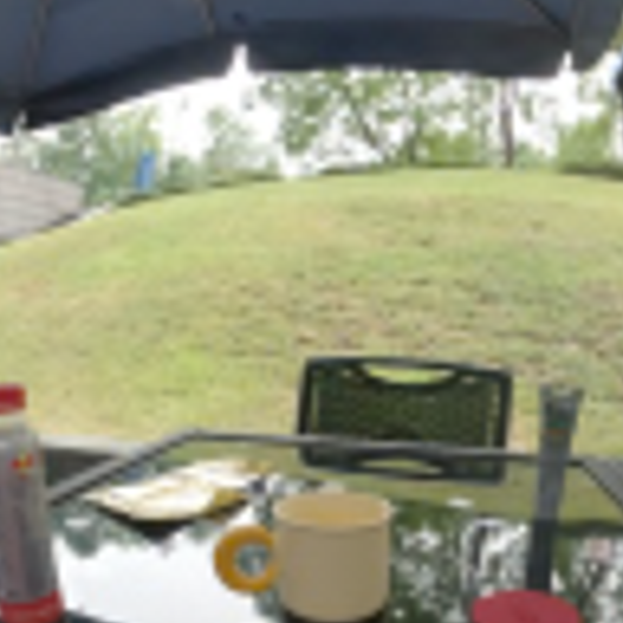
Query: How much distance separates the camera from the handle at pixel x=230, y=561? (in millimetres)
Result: 379 mm or so.
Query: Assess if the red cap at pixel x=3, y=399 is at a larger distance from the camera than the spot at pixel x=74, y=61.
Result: No.
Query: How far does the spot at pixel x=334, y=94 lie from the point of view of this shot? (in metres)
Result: Around 5.390 m.
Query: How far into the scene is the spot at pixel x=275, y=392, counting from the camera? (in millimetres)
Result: It's roughly 3558 mm from the lens.
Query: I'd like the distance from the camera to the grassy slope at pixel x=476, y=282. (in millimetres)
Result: 4109 mm from the camera.
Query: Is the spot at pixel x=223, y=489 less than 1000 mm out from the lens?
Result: Yes.
